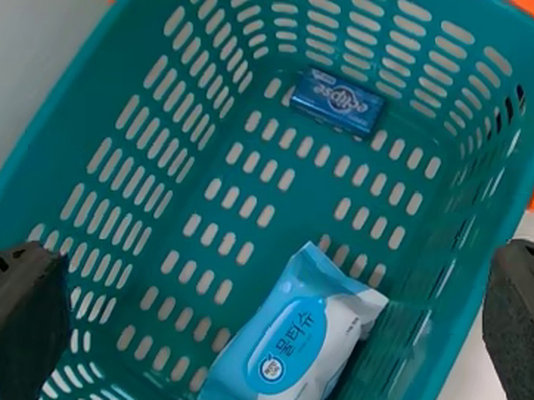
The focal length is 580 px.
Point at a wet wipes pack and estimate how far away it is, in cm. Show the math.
Pixel: (294, 347)
Opposite edges: (250, 320), (337, 383)
Size in pixels = sqrt((337 - 250)**2 + (383 - 320)**2) = 107 px
True size ~ 8.2 cm
Distance from the camera = focal length * true size / size in pixels = 580 * 8.2 / 107 = 44.4 cm
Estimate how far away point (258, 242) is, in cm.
50.4
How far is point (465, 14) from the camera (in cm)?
37.3
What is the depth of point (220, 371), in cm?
43.7
